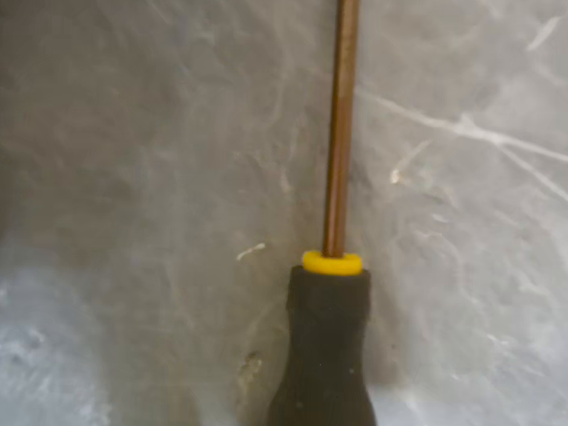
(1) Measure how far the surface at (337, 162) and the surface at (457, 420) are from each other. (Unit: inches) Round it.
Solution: about 3 in
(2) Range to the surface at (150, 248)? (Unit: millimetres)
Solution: about 94 mm
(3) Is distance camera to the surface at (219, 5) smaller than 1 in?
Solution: no
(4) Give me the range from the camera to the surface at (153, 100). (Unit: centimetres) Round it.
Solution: about 9 cm
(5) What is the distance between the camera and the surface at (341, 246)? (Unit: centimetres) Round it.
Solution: about 10 cm
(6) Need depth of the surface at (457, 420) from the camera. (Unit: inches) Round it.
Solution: about 4 in
